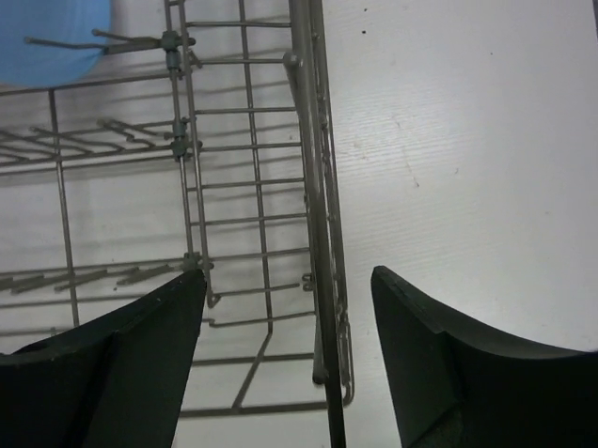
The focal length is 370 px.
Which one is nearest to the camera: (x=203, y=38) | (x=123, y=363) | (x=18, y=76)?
(x=123, y=363)

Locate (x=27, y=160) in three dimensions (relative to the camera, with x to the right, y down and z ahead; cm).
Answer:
(-24.5, -5.8, 33.4)

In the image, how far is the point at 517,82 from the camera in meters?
0.328

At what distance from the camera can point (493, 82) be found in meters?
0.328

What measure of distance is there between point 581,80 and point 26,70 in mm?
437

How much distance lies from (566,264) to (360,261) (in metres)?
0.189

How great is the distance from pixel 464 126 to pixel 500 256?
12.3 cm

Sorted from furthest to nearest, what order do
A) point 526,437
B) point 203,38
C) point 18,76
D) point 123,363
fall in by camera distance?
point 203,38
point 18,76
point 123,363
point 526,437

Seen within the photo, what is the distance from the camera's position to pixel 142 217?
1.137ft

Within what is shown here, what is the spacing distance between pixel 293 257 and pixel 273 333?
75 mm

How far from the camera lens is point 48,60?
0.255 meters

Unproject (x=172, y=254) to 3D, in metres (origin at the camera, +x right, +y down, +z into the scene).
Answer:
(-0.118, 0.028, 0.348)

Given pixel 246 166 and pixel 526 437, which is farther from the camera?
pixel 246 166

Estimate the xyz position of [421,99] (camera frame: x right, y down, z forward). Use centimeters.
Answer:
(11.0, -11.2, 33.1)

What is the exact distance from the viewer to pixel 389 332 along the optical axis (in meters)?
0.115

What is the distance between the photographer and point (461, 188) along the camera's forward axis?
335 mm

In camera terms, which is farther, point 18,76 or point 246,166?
point 246,166

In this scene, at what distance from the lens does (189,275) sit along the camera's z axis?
13.3 cm

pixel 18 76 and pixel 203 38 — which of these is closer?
pixel 18 76

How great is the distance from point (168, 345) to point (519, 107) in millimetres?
352

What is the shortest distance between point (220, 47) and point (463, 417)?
1.129ft

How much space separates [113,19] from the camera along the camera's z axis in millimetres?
335

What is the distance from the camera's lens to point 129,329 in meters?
0.085
